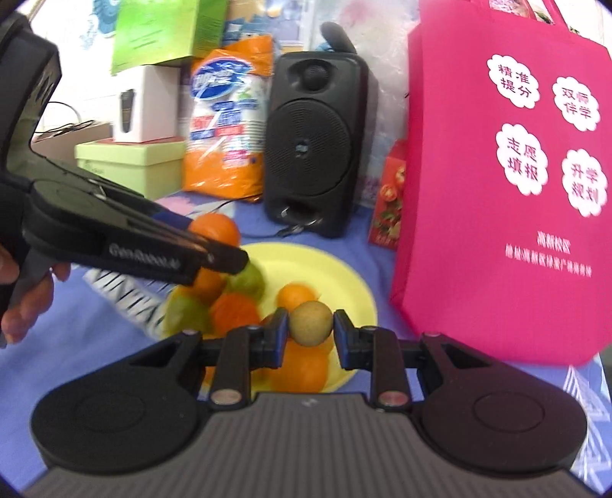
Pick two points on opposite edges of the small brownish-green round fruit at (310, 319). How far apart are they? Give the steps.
Actual size ~ 2.1 cm
Opposite edges: (310, 301), (310, 346)
Size in pixels = 346 - 301 = 45 px
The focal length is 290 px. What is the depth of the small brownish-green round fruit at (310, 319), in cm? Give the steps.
Depth = focal length * actual size / size in pixels = 290 * 2.1 / 45 = 13.5 cm
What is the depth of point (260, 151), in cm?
41.9
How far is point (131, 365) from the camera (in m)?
0.06
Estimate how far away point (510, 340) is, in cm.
19.5
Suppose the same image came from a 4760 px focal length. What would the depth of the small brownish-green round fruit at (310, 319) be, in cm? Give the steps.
Depth = focal length * actual size / size in pixels = 4760 * 2.1 / 45 = 222.1 cm
